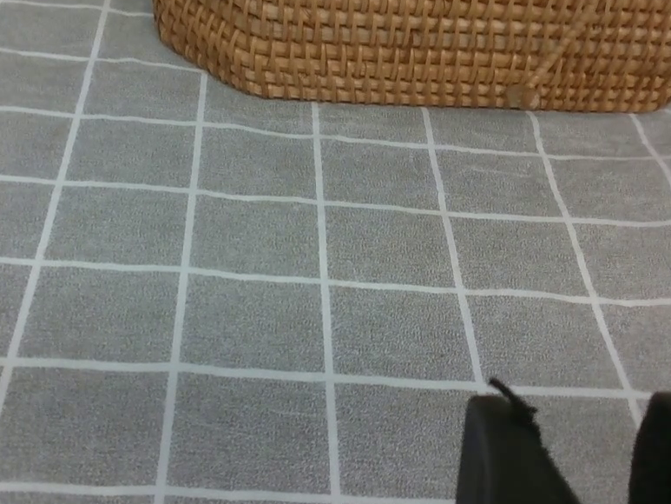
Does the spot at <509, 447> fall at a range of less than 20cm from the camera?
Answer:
Yep.
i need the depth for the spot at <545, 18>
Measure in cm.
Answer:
31cm.
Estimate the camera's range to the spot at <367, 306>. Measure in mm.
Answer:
256mm.
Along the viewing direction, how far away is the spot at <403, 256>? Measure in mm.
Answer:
274mm.
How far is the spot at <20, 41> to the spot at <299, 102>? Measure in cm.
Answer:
12cm.
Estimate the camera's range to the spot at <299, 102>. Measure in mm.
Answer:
325mm.
